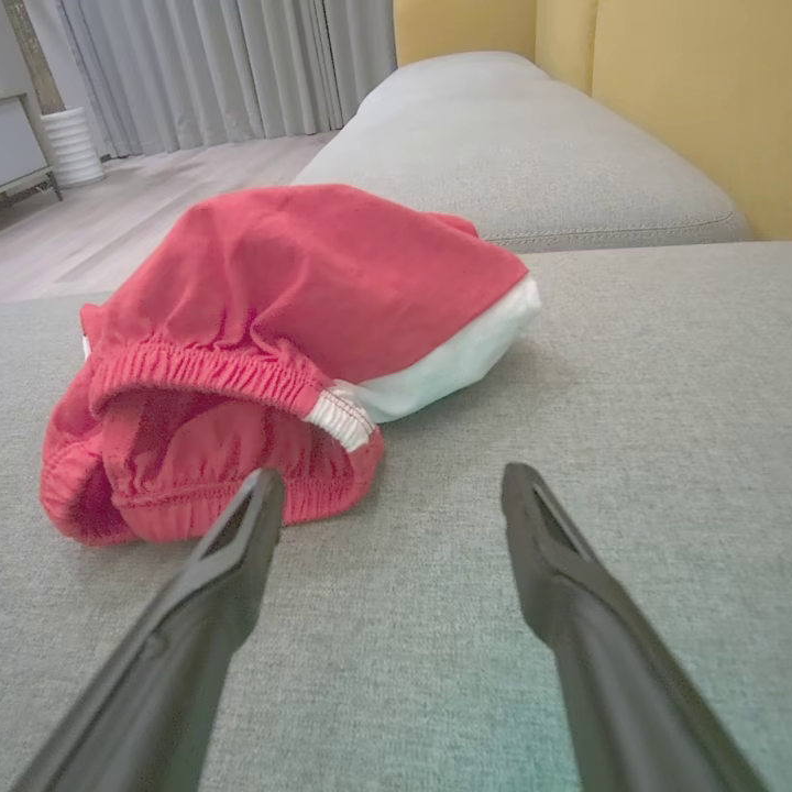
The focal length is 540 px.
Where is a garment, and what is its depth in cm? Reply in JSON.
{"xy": [303, 289], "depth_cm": 17.8}
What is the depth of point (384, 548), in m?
0.174
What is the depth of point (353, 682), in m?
0.144
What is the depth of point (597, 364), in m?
0.239
